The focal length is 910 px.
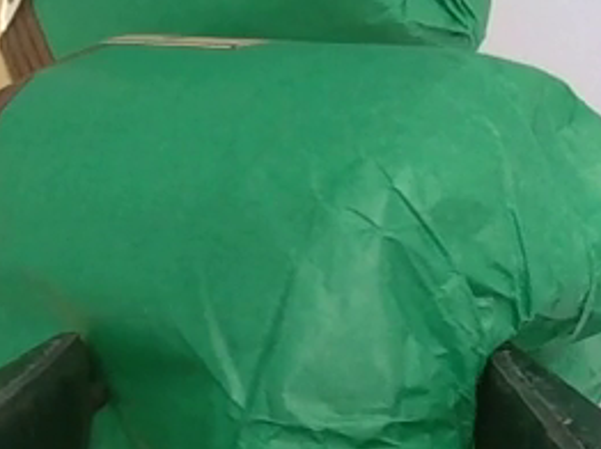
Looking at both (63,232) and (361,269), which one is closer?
(361,269)

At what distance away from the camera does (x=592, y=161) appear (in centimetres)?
15.1

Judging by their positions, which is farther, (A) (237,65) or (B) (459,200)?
(A) (237,65)

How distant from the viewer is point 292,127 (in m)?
0.138

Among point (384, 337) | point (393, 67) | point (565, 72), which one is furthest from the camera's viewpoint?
point (565, 72)

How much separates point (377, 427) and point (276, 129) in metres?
0.048

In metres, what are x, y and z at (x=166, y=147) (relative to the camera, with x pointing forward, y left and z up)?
(0.146, 0.022, 0.012)

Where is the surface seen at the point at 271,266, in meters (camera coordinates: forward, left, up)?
(0.126, 0.004, -0.006)

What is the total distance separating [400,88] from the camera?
141 millimetres

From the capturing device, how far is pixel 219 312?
0.416 ft

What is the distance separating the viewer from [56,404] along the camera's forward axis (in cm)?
12.7

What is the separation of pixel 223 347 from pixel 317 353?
0.013 meters

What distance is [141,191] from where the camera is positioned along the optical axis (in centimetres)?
14.3

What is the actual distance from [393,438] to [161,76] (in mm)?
76

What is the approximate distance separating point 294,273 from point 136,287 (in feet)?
0.089

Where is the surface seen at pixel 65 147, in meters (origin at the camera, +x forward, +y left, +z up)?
(0.158, 0.041, 0.013)

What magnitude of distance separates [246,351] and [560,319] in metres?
0.051

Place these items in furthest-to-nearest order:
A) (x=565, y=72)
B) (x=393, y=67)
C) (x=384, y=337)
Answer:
1. (x=565, y=72)
2. (x=393, y=67)
3. (x=384, y=337)

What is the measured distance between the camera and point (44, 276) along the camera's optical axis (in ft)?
0.491

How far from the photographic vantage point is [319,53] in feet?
0.510

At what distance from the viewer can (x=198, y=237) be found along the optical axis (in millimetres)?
133

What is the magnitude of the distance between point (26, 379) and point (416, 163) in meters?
0.061

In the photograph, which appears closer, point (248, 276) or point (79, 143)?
point (248, 276)
